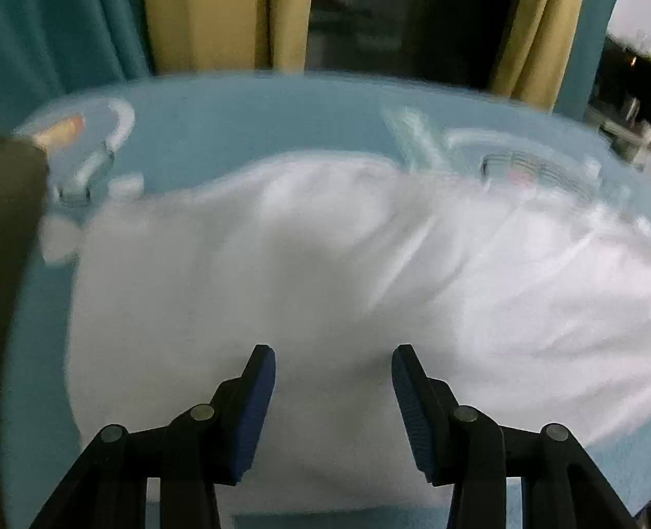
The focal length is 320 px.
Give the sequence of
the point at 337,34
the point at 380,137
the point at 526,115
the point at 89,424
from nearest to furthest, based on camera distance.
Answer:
the point at 89,424 < the point at 380,137 < the point at 526,115 < the point at 337,34

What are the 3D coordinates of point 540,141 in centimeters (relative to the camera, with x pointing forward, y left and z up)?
(36.7, -31.6, 18.4)

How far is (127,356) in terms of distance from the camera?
0.123m

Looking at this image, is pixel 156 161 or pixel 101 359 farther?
pixel 156 161

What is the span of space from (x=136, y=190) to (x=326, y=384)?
0.653 ft

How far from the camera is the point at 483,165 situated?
292 mm

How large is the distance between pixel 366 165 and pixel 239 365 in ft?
0.542

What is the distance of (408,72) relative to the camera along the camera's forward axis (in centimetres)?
104.3

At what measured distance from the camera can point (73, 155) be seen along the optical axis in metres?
0.239

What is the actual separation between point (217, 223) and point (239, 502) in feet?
0.486

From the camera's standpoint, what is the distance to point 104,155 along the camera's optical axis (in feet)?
0.786

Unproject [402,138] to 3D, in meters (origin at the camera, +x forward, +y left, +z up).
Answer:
(0.304, -0.078, 0.130)

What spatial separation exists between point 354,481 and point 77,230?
0.763 ft

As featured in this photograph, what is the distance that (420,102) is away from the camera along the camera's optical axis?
1.242 feet

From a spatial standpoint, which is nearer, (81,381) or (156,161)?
(81,381)

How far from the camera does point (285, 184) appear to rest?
0.209 m

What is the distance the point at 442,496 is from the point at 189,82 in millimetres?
494

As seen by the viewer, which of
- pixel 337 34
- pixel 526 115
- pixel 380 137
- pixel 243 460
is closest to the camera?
pixel 243 460

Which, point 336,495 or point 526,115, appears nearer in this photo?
point 336,495

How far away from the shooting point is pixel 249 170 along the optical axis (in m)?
0.224

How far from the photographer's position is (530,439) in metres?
0.064

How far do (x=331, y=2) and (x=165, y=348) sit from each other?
1.173 metres

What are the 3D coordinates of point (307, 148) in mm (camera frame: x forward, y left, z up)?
(269, 16, 102)
